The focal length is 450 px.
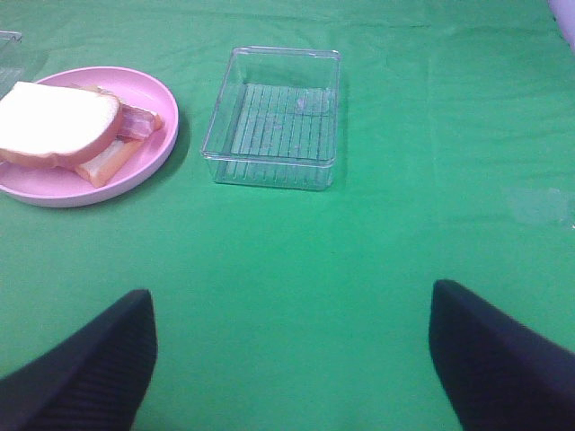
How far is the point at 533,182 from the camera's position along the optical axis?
0.469m

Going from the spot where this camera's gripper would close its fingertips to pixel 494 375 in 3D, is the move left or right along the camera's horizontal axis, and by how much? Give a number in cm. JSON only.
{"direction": "right", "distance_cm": 4.1}

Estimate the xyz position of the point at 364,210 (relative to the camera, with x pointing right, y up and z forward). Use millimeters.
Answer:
(76, -11, 445)

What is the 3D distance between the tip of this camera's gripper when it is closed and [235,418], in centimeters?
24.3

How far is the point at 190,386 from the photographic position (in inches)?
13.34

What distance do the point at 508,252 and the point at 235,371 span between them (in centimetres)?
26.4

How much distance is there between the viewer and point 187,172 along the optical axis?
477 mm

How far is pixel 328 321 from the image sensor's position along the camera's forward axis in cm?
37.1

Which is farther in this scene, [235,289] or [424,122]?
[424,122]

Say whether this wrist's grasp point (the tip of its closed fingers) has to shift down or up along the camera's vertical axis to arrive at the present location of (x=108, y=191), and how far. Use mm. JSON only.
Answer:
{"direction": "up", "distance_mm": 39}

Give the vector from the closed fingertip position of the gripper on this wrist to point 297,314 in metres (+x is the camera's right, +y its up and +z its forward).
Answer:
(0.008, -0.065, 0.254)

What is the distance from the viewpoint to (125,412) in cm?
9.9

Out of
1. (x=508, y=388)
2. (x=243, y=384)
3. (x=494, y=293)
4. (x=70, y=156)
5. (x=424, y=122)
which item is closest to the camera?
(x=508, y=388)

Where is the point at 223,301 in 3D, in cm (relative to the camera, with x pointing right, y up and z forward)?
(-5.5, -8.7, 38.2)

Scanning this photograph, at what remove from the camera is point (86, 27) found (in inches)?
25.78

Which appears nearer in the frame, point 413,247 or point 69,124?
point 413,247

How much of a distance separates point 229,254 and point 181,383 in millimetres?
117

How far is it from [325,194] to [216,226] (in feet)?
0.376

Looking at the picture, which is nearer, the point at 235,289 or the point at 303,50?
the point at 235,289

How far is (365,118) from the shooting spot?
53.3 cm

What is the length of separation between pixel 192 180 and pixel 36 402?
410 millimetres

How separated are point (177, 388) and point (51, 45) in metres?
0.516

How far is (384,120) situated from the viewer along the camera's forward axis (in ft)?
1.738

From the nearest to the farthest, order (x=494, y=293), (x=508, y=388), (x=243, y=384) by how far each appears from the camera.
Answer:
(x=508, y=388)
(x=243, y=384)
(x=494, y=293)

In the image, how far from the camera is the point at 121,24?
25.93 inches

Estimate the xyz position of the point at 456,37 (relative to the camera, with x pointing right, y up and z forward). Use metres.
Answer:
(0.239, 0.230, 0.641)
